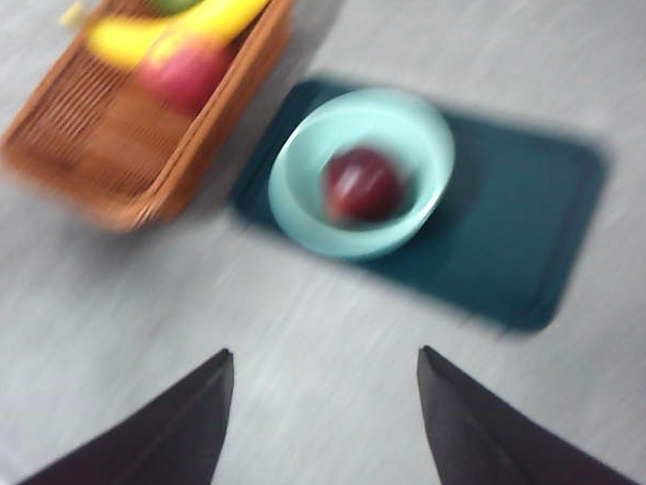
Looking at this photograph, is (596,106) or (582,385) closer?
(582,385)

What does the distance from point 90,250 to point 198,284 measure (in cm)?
11.9

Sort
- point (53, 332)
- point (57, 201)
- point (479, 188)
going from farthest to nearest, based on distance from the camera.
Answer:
point (57, 201) > point (53, 332) > point (479, 188)

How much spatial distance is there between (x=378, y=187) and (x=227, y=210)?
0.498 ft

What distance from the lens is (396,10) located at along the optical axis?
1.525 feet

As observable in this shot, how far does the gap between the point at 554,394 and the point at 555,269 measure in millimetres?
82

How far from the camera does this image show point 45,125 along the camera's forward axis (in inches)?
17.96

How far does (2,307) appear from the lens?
443 millimetres

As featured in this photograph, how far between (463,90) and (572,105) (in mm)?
84

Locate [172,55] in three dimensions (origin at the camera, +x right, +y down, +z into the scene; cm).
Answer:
(-12.3, -15.3, 40.4)

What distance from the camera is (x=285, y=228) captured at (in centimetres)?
40.0

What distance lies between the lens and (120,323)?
1.331 feet

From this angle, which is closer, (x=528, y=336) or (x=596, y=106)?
(x=528, y=336)

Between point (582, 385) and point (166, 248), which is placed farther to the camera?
point (166, 248)

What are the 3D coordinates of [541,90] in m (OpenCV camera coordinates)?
(0.174, -0.121, 0.392)

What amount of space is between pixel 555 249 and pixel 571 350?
0.223 ft

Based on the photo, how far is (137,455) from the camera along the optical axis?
0.076 metres

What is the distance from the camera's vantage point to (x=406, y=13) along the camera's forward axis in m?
0.460

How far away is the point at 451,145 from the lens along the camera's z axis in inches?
15.33

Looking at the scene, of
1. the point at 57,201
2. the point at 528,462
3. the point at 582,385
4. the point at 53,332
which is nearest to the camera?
the point at 528,462

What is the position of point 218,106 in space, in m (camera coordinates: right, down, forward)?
(-0.084, -0.108, 0.391)

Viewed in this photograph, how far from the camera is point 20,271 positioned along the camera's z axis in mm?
455

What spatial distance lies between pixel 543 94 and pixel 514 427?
0.370 metres
